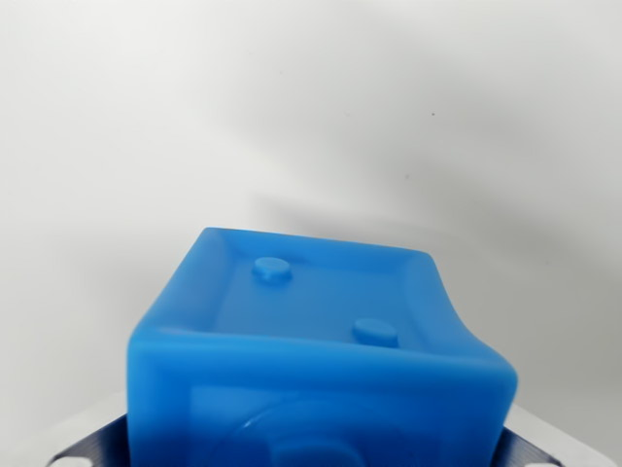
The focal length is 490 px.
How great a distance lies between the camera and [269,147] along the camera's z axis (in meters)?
0.15

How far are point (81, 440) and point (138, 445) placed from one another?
1.1 cm

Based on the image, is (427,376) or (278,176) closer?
(427,376)

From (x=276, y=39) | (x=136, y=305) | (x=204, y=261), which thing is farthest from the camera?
(x=136, y=305)

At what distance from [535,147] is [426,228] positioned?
0.136 feet

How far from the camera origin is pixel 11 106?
149 mm

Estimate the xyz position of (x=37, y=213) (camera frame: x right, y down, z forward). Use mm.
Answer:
(-90, -7, 158)

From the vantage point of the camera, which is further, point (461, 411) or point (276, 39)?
point (276, 39)

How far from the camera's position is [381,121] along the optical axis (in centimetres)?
15.1

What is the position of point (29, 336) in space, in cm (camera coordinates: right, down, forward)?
(-9.9, 3.5, 17.0)

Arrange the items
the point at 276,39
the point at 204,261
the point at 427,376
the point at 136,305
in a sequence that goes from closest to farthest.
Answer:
the point at 427,376, the point at 204,261, the point at 276,39, the point at 136,305

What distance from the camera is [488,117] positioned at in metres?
0.15

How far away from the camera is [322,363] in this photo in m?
0.07

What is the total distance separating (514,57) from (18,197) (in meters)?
0.16

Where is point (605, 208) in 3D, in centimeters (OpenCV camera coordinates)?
(9.2, -0.8, 15.9)

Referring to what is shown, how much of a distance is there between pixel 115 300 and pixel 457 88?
0.13 m

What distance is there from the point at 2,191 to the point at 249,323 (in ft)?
0.40

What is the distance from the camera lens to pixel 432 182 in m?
0.16

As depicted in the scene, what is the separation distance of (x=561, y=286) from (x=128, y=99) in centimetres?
15.1

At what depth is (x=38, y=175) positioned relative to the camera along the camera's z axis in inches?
6.09

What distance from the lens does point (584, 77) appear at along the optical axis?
0.486ft

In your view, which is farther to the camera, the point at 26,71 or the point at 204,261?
the point at 26,71

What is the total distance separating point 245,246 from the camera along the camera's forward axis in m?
0.10
